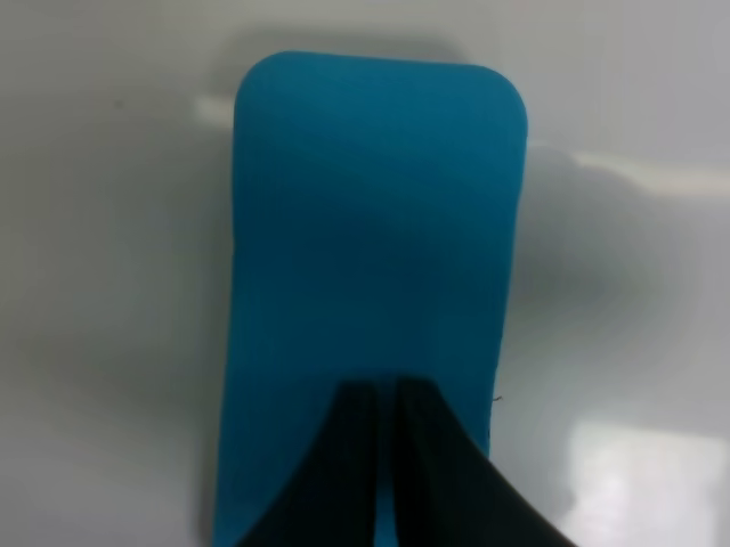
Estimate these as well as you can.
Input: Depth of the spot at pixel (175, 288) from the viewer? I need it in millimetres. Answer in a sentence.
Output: Measured from the camera, the spot at pixel (175, 288) is 134 mm away.
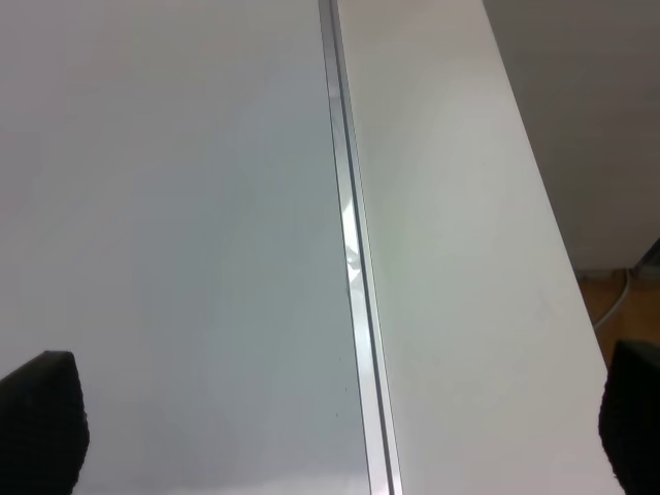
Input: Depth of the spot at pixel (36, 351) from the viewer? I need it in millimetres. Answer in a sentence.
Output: Measured from the camera, the spot at pixel (36, 351) is 366 mm away.
